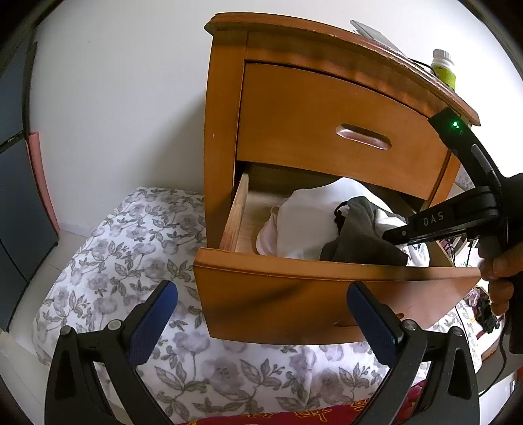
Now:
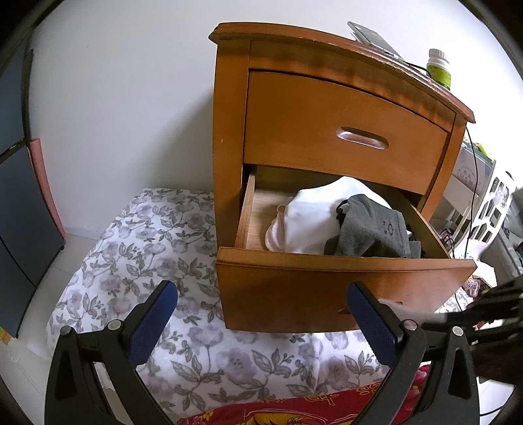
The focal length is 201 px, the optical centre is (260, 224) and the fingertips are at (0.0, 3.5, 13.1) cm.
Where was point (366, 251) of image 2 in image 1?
[367, 257]
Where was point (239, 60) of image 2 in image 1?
[235, 51]
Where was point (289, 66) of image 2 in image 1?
[287, 59]
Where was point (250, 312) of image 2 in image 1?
[235, 320]
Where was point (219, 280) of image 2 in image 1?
[198, 284]
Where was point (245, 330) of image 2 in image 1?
[231, 339]
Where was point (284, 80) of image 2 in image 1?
[282, 73]
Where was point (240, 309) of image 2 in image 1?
[224, 316]
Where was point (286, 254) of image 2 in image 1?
[275, 259]
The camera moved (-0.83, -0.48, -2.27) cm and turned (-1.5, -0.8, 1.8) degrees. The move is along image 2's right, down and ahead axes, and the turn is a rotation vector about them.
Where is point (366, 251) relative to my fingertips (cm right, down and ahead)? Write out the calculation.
Match in image 1: (367, 257)
Lens distortion: too large to triangulate
Depth by eye ≈ 20.5 cm
Right of the camera ≈ 12.1 cm
Down from the camera ≈ 3.0 cm
From the fingertips = (right, down, depth) − fingertips = (12.1, 3.0, 20.5) − (0.0, 3.5, 13.1) = (12.1, -0.5, 7.4) cm
Would the fingertips close on that exact spot? no
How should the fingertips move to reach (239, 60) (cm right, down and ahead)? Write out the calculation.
Match in image 1: (235, 51)
Lens distortion: too large to triangulate
Depth by eye ≈ 20.3 cm
Right of the camera ≈ -2.8 cm
Down from the camera ≈ -22.2 cm
From the fingertips = (right, down, depth) − fingertips = (-2.8, -22.2, 20.3) − (0.0, 3.5, 13.1) = (-2.8, -25.7, 7.2) cm
Would the fingertips close on that exact spot? no
